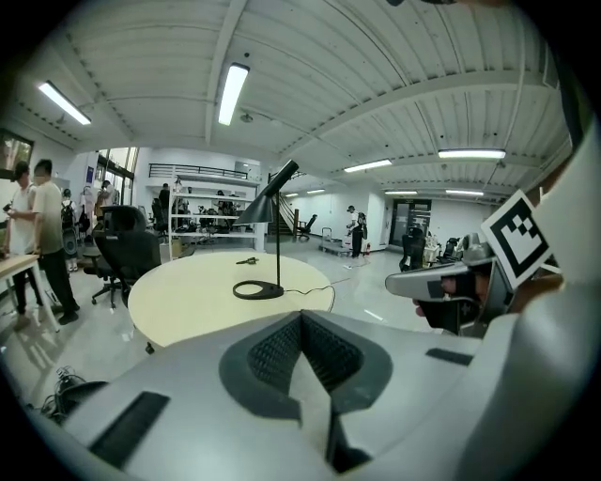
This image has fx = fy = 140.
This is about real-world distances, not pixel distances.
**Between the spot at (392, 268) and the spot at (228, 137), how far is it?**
5.50 metres

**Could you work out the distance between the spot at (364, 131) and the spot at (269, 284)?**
3.17 metres

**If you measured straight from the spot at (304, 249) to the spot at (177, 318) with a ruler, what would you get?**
4.57 metres

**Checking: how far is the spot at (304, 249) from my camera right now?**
4.86 metres

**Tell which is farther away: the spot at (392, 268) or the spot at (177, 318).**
the spot at (392, 268)

